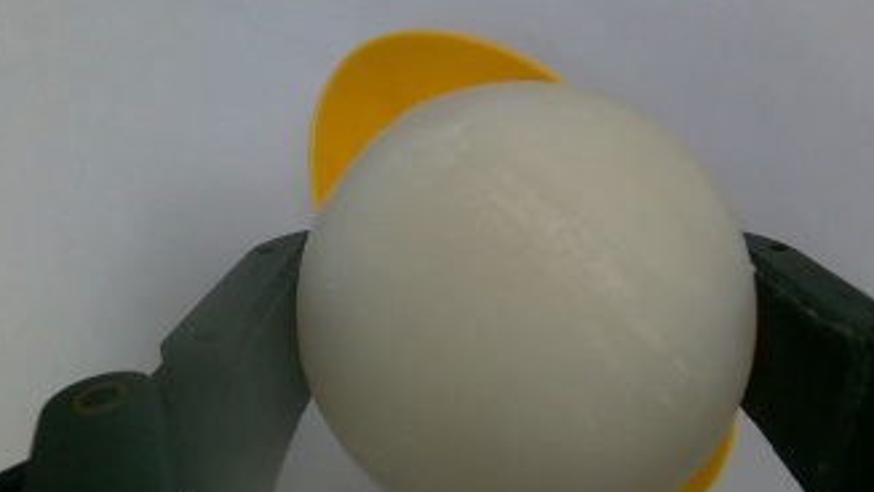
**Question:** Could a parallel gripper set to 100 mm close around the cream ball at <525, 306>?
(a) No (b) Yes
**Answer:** b

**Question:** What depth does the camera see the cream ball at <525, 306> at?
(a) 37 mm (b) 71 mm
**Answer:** b

